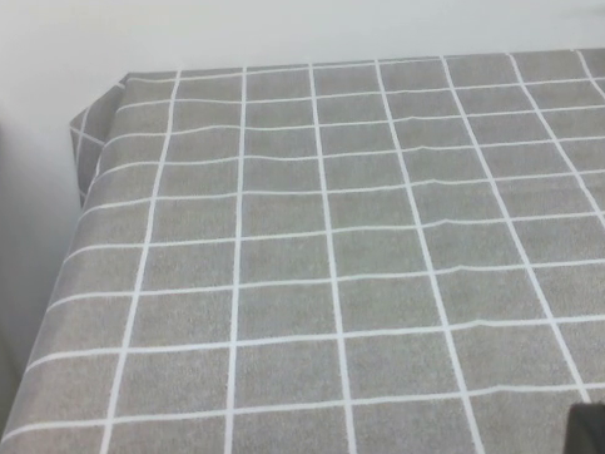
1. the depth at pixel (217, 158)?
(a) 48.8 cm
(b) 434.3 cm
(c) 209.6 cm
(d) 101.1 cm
a
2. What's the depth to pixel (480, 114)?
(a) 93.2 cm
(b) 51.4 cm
b
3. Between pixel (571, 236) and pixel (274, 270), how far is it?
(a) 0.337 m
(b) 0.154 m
b
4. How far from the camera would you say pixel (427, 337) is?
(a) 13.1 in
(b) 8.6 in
a
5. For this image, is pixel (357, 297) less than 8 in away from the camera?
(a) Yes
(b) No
b
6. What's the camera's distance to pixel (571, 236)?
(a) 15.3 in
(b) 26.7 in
a
